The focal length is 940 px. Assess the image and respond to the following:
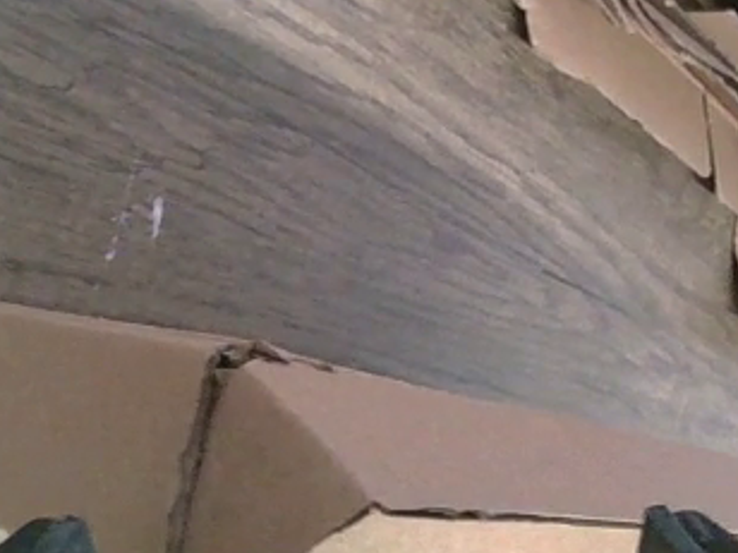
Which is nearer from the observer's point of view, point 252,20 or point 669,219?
point 252,20

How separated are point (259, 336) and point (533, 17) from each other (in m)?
0.17

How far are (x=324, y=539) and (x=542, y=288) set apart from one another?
0.982ft

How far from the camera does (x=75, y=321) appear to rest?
0.497 ft

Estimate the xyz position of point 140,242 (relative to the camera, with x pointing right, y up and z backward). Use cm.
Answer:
(-6.2, 0.9, -25.3)

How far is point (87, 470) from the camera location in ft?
0.43

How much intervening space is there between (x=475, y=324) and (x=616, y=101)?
0.12 m

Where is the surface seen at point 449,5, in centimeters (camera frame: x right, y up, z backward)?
(3.0, 10.0, -34.3)

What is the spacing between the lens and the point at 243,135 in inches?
10.88

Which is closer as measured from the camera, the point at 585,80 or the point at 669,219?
the point at 585,80

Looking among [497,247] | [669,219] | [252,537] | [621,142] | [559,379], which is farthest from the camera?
[669,219]

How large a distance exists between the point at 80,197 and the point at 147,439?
0.425 ft

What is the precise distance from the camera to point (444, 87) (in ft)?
1.12

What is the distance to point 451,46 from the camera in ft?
1.13

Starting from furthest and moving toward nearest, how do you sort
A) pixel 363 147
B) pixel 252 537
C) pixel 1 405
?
pixel 363 147 > pixel 1 405 > pixel 252 537

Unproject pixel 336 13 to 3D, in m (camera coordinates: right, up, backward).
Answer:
(-0.011, 0.086, -0.301)

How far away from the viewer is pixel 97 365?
0.454 feet

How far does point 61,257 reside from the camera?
236 millimetres

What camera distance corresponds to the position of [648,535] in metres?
0.10

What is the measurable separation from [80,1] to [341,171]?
0.10m

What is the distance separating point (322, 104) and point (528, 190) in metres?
0.12

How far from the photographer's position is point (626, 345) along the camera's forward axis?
1.464ft

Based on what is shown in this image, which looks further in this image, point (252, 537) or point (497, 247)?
point (497, 247)
